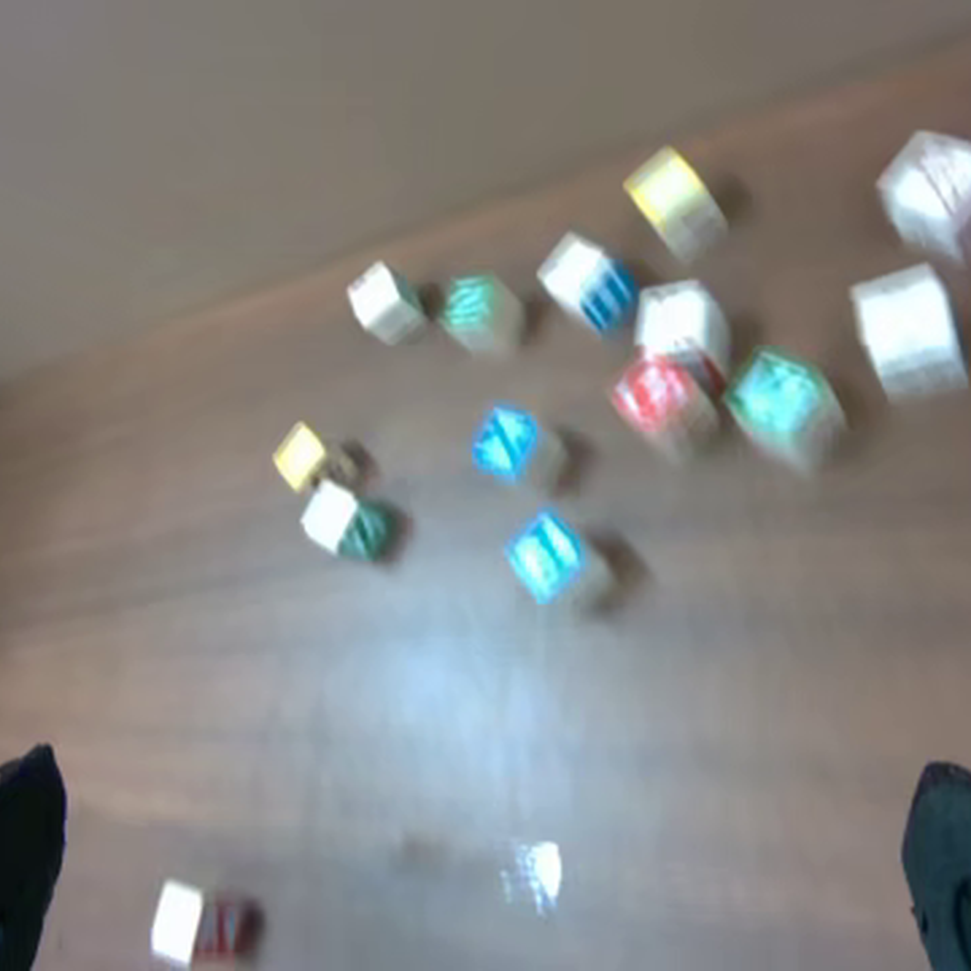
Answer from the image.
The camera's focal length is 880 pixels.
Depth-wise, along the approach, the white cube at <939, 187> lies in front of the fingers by 30.2 cm.
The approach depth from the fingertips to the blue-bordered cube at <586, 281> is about 36.8 cm.
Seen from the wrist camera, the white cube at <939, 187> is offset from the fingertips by 18.3 cm to the right.
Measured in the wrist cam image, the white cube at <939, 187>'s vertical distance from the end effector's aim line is 3.4 cm up.
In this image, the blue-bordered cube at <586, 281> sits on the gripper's right.
